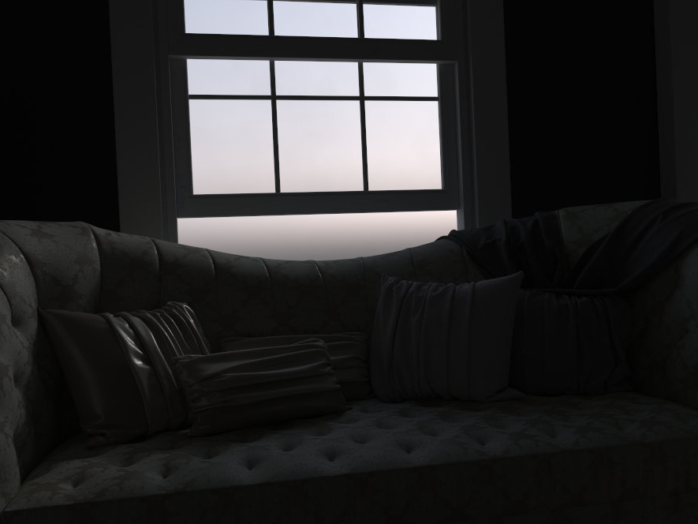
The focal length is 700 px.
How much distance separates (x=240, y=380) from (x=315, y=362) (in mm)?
294

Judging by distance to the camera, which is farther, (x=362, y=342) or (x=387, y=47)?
(x=387, y=47)

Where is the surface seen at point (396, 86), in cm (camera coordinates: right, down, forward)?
(23, -86, 344)

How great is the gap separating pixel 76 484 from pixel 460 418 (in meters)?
1.11

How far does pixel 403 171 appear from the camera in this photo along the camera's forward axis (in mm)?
3440

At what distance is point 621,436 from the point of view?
191 centimetres

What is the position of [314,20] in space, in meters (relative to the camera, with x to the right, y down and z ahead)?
(-0.16, -1.13, 3.30)

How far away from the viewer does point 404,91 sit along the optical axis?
11.3ft

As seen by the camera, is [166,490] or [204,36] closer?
[166,490]

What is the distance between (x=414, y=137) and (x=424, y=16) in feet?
1.92

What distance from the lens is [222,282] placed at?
2617mm

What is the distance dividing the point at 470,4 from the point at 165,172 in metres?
1.67

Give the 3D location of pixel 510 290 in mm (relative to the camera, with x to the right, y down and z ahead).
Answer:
(572, 102, 2465)

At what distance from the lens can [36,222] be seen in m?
2.39

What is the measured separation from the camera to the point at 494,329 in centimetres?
240

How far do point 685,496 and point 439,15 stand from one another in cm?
243

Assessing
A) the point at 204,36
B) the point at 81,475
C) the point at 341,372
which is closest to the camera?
the point at 81,475

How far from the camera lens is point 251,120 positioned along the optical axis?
10.8 feet

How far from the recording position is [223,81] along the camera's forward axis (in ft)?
10.7

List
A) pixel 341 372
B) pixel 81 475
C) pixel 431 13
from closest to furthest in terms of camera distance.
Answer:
pixel 81 475, pixel 341 372, pixel 431 13

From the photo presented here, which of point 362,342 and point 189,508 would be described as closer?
point 189,508

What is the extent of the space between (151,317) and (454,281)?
3.84ft

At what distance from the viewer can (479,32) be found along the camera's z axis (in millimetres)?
3412
